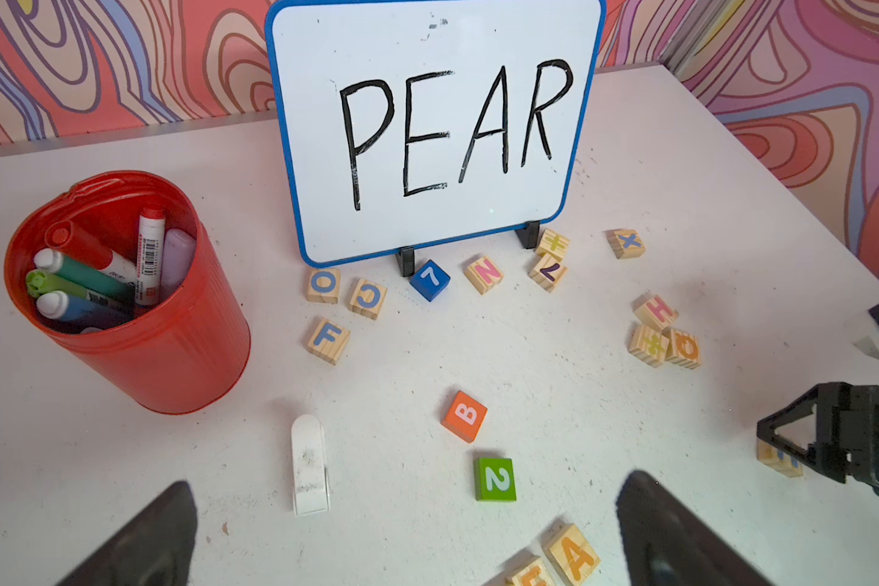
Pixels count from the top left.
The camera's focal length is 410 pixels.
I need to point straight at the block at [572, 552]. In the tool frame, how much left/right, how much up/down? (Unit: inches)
5.6 to the right, 9.2 down

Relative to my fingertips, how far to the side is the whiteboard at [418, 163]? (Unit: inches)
1.1 to the right

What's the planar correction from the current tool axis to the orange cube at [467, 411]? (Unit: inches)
2.7 to the right, 6.8 down

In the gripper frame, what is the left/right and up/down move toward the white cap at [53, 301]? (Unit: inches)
7.5 to the left, 1.1 down

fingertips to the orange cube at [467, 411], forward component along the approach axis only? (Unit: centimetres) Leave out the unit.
20.4

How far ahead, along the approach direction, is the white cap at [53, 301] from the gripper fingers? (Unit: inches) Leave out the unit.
5.4

